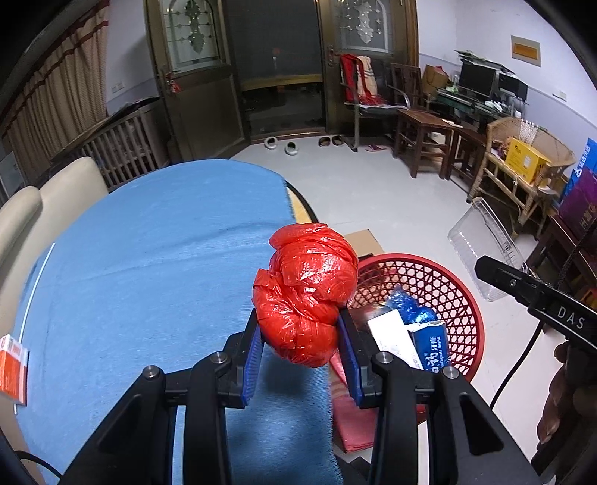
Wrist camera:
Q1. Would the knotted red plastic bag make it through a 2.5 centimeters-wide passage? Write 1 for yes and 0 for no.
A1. 0

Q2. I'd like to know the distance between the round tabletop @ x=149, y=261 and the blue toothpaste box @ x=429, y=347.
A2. I'd say 45.1 centimeters.

